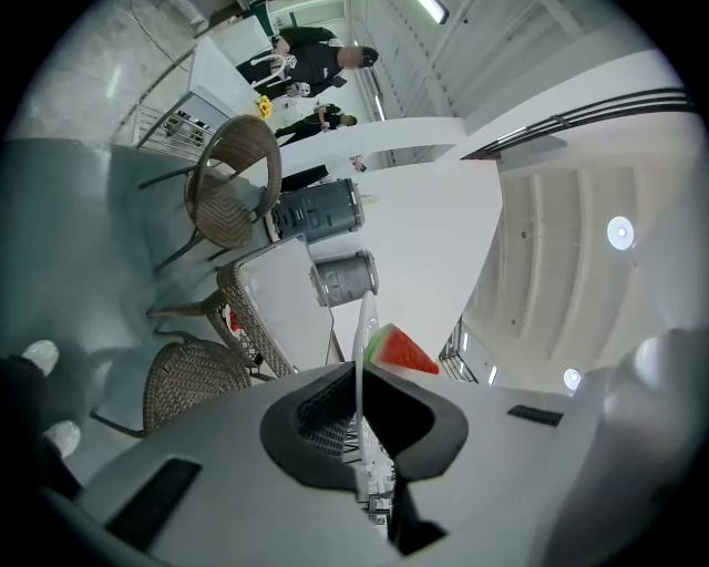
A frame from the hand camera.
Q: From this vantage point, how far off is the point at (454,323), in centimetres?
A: 307.6 centimetres
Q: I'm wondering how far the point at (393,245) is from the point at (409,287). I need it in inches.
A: 30.1 inches
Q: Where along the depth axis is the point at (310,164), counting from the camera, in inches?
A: 53.4 inches
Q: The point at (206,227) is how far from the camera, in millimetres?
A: 482 millimetres
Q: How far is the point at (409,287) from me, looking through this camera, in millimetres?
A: 2711 millimetres
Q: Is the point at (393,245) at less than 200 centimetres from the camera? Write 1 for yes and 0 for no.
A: 0
